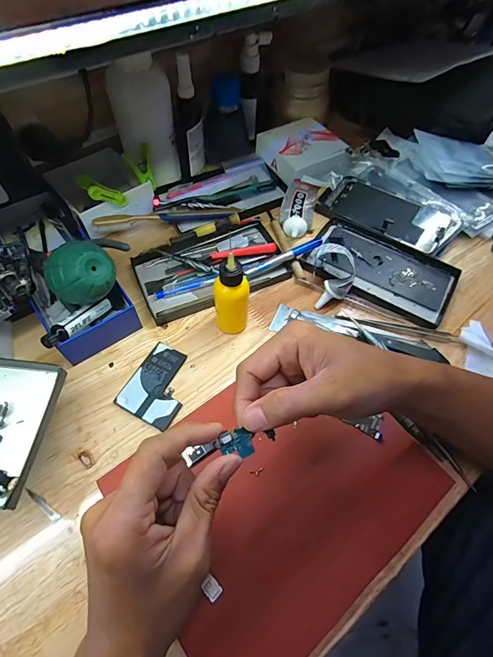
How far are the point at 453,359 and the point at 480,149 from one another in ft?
1.10

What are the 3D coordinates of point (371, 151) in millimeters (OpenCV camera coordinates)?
(176, -249, 491)

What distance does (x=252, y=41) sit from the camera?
45.8 centimetres

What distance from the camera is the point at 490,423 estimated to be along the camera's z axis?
26.4cm

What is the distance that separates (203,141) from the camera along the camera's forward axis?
49.1cm

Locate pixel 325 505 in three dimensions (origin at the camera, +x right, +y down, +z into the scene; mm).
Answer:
(68, 154, 303)

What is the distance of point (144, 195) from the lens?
451mm

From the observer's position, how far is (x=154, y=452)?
0.19 metres

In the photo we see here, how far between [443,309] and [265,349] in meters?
0.28

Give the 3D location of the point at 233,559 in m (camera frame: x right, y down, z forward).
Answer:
(-0.010, 0.179, 0.271)

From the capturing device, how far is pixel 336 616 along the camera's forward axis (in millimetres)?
261

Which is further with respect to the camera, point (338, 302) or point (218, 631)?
point (338, 302)

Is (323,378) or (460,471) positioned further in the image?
(460,471)

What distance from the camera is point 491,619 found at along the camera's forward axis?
1.277ft

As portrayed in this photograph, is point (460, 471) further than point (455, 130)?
No

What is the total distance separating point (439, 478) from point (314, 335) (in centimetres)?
19.5

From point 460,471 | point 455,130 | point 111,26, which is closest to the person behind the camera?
point 111,26

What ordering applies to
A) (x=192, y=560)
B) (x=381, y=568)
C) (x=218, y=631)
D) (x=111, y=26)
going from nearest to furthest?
(x=111, y=26)
(x=192, y=560)
(x=218, y=631)
(x=381, y=568)

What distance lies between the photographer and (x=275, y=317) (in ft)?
1.32

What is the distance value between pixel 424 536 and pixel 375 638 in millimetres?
716

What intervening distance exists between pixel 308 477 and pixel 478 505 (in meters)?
0.29

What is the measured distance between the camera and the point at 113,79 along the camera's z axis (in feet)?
1.28

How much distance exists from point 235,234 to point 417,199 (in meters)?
0.25
